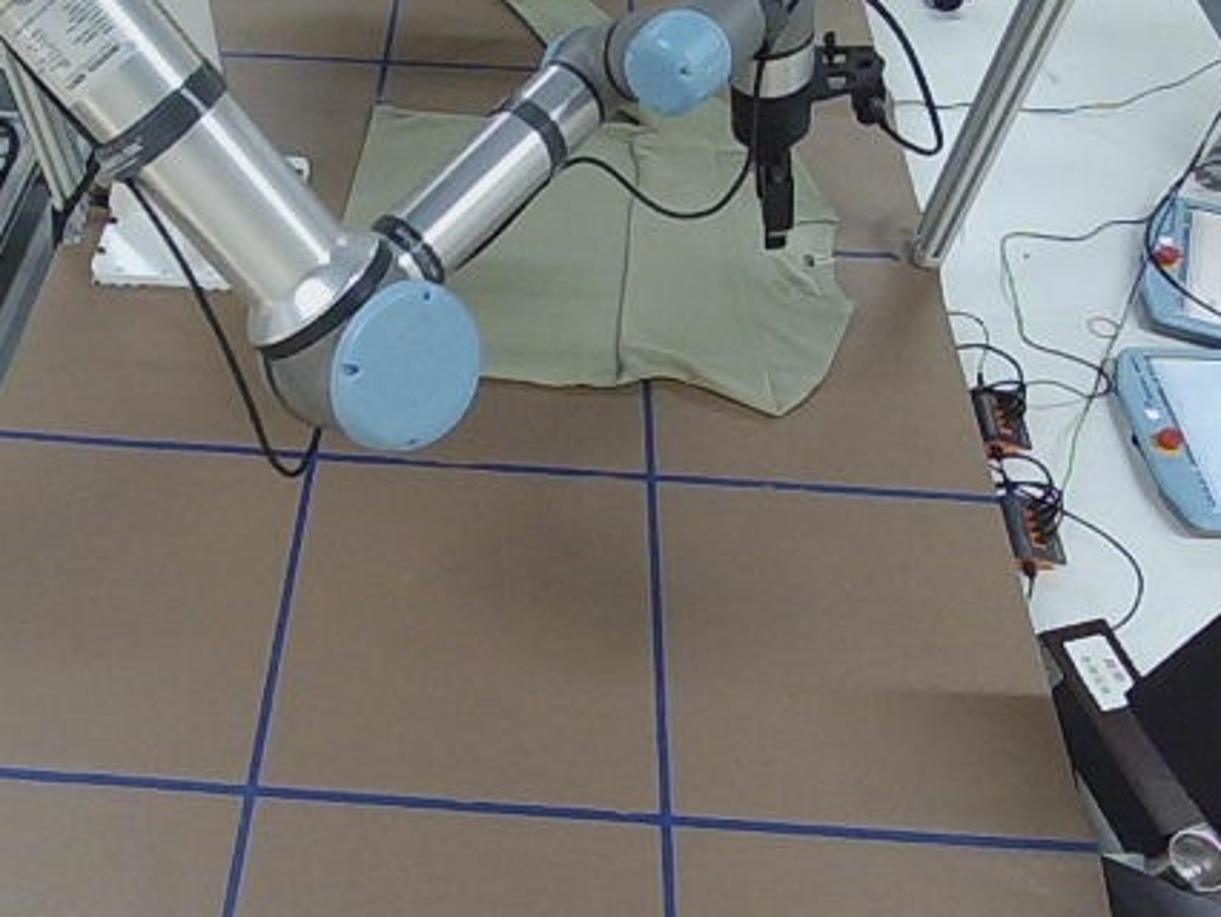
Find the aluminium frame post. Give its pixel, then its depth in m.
(1050, 21), 1.136 m
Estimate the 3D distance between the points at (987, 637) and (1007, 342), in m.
0.565
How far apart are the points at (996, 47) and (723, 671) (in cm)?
78.0
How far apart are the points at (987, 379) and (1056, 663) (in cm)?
45.3
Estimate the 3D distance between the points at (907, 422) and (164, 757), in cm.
93.4
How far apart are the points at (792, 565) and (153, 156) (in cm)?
81.9
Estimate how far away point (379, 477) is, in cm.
123.2
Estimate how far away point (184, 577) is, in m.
1.156
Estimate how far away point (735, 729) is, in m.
1.057
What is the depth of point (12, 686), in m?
1.084
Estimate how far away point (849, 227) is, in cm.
148.3
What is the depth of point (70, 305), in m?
1.390
